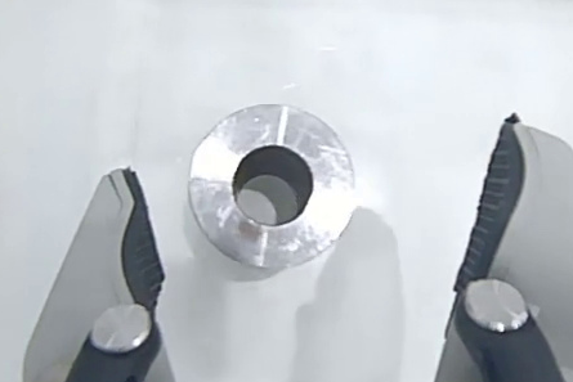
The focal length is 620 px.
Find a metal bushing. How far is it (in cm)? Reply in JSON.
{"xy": [269, 188], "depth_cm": 14.7}
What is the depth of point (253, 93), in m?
0.194
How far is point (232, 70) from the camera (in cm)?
19.4
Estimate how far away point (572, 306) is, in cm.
9.6
